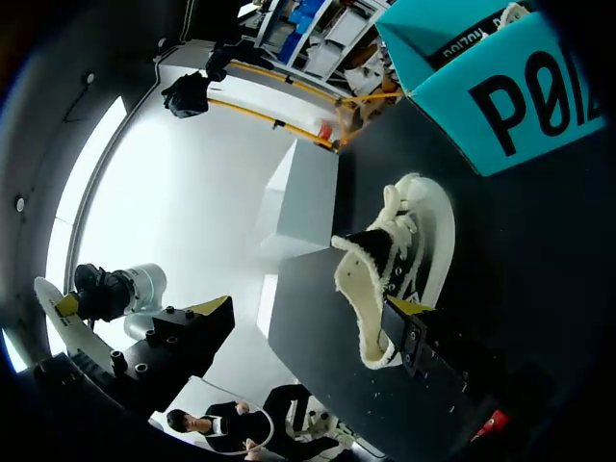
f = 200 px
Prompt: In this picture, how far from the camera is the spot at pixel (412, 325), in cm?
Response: 7.2

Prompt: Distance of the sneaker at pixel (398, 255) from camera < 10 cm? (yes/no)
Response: no

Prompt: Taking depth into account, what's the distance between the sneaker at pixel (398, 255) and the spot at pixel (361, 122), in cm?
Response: 219.7

